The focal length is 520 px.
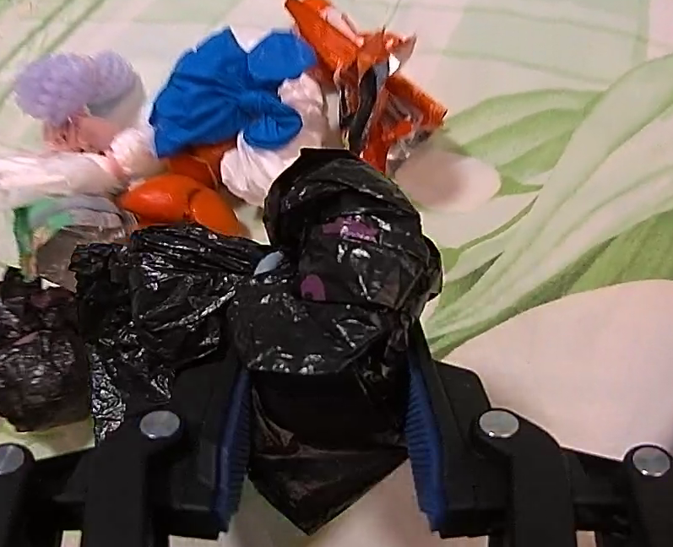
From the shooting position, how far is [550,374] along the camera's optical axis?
0.635ft

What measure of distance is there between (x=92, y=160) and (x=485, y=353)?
0.229 meters

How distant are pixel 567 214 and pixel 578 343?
6.1cm

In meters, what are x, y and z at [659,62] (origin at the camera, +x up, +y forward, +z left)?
(0.116, 0.243, -0.192)

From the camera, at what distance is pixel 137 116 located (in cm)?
35.1

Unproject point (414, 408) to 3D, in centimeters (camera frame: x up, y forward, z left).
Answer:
(-2.6, 9.6, -1.5)

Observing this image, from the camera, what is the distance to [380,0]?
0.335 metres

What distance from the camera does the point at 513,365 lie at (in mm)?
199

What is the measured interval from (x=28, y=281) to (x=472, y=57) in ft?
0.907

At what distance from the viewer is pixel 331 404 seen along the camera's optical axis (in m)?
0.099

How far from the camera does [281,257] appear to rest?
0.119 metres

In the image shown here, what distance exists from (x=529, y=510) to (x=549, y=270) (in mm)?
167

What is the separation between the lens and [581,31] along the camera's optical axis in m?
0.267

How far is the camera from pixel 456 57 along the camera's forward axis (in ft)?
0.940

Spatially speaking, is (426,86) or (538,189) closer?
(538,189)

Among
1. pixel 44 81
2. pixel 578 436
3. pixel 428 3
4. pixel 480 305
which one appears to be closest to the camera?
pixel 578 436

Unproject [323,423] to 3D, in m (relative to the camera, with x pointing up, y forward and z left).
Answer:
(-0.030, 0.102, 0.002)

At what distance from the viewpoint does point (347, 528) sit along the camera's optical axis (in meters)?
0.186

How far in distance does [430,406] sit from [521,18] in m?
0.287

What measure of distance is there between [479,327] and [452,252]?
0.038m

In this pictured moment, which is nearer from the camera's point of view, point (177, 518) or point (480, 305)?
point (177, 518)

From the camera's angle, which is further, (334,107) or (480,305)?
(334,107)

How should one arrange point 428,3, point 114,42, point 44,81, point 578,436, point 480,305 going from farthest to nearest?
point 114,42, point 428,3, point 44,81, point 480,305, point 578,436
